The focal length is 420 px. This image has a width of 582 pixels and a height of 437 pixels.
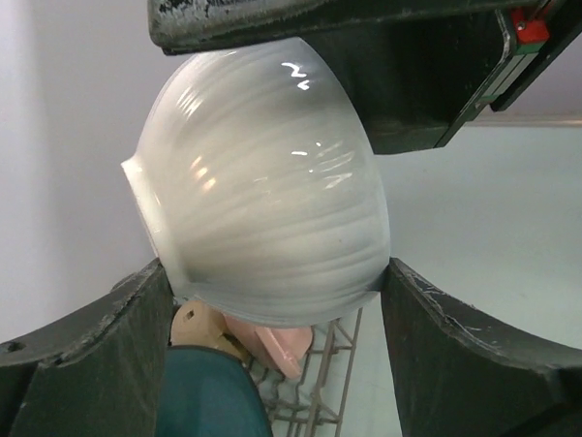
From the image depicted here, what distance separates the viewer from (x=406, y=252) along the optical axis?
559 millimetres

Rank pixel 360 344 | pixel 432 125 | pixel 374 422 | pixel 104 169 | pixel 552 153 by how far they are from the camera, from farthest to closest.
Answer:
pixel 104 169 > pixel 552 153 > pixel 360 344 > pixel 374 422 > pixel 432 125

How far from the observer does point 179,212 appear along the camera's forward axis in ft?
0.397

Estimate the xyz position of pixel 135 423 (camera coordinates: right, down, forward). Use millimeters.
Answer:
(-34, 45, 91)

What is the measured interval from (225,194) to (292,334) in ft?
1.353

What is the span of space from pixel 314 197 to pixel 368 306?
440 mm

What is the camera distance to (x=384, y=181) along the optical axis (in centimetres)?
67.4

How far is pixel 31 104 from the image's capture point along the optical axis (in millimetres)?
563

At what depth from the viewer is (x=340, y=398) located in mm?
467

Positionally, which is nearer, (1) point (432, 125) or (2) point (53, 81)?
(1) point (432, 125)

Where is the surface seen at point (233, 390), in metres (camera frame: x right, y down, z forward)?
(-0.054, 0.162, 0.392)

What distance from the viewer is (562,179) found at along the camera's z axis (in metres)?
0.515

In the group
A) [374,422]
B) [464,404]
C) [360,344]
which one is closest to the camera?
[464,404]

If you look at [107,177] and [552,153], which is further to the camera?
[107,177]

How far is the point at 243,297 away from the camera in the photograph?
127 millimetres

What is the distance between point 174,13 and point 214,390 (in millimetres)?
399

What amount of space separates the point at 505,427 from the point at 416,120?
9.9cm

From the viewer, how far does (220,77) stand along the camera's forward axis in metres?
0.124

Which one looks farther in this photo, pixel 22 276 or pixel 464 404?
pixel 22 276

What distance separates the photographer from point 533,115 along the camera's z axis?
63.5cm

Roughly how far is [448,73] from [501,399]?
101 mm

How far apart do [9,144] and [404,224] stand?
0.552 m

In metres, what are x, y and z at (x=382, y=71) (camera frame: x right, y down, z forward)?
(0.030, -0.049, 0.139)
